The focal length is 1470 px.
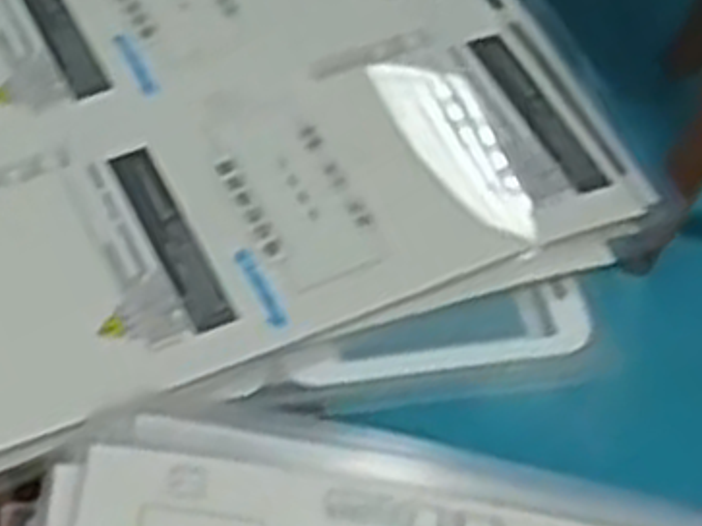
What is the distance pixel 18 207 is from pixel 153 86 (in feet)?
0.304

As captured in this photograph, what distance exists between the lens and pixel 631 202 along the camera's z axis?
2.280 feet

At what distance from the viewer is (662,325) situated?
1.459m

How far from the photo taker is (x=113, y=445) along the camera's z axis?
20.39 inches

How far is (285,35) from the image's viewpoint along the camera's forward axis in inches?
28.22

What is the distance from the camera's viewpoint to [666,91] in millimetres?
1702

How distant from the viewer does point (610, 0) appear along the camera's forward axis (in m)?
1.704

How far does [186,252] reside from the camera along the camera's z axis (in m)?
0.634

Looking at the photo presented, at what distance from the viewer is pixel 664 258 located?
1436 millimetres

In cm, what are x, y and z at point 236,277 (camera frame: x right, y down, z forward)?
(-4.9, 0.6, 63.0)

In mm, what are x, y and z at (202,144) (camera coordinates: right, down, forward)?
(-68, -54, 665)

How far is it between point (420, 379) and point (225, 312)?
8.5cm

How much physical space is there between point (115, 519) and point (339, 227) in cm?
19.7

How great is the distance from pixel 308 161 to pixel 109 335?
0.128 metres

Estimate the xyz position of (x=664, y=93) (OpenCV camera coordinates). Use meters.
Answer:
(0.340, -0.187, 1.704)

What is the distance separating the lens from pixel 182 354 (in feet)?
1.984
